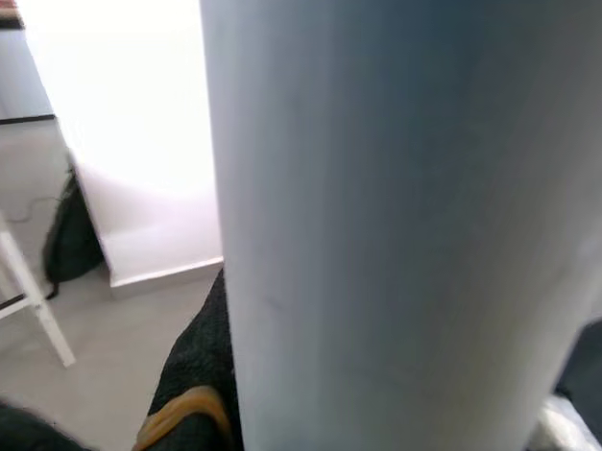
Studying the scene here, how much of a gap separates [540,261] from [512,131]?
1.6 cm

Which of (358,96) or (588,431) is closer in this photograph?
(358,96)

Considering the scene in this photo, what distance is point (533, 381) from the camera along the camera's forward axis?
58 mm

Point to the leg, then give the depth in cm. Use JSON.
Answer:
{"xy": [396, 235], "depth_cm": 4.6}

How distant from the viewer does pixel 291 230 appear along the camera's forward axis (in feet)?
0.170

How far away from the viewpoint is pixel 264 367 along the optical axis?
6.3 centimetres

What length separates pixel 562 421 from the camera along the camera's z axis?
6.4 centimetres

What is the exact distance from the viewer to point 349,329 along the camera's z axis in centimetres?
5.3

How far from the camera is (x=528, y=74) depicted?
0.040 m

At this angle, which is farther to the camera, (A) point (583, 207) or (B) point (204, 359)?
(B) point (204, 359)

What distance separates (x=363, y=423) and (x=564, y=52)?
0.182ft

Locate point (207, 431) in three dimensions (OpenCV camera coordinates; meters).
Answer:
(-0.015, 0.033, 0.061)

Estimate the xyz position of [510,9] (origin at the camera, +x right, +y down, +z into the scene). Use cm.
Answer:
(2.1, -2.2, 3.8)

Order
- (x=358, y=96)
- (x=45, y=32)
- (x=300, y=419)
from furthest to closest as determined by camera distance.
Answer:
(x=45, y=32) > (x=300, y=419) > (x=358, y=96)

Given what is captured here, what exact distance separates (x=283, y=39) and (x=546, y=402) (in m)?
0.071

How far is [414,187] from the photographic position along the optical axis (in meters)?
0.044

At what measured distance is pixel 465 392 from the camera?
0.055m

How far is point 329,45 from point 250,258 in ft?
0.105
